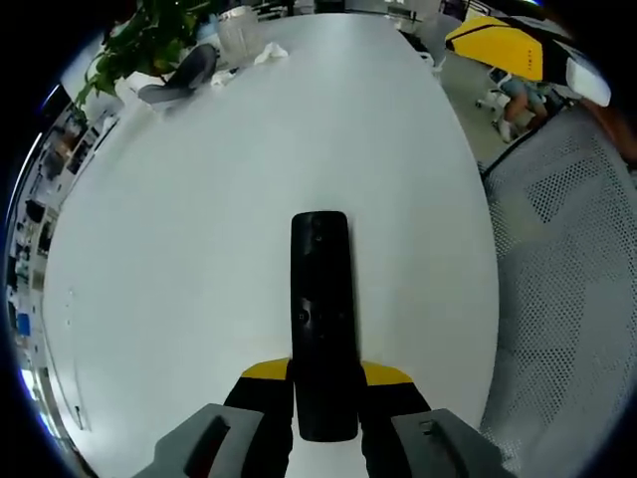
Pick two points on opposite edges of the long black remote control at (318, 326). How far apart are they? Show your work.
Real size: about 3.5 cm
Opposite edges: (292, 327), (355, 326)
Apparent size = sqrt((355 - 292)^2 + (327 - 326)^2) = 63 px
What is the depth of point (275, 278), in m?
0.143
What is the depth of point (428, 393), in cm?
11.4
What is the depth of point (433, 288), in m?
0.136
